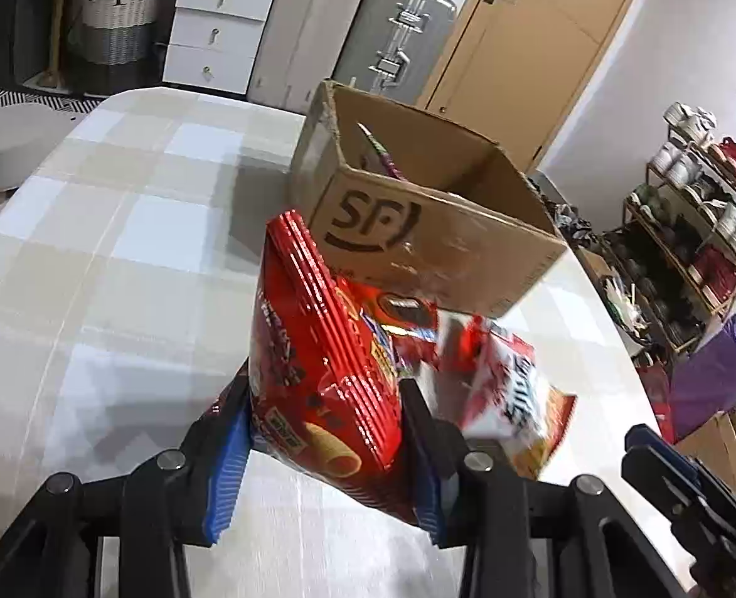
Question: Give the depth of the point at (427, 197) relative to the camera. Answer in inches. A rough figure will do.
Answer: Approx. 10 in.

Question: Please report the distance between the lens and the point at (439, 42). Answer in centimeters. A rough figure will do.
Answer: Approx. 150 cm.

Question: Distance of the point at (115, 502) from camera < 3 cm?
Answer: No.

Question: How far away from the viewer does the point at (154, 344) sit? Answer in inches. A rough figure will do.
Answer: Approx. 9 in.

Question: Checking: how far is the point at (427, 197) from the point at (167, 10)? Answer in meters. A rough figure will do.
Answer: Approx. 1.90 m.

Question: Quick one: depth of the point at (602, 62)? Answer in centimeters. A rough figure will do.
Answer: Approx. 218 cm.

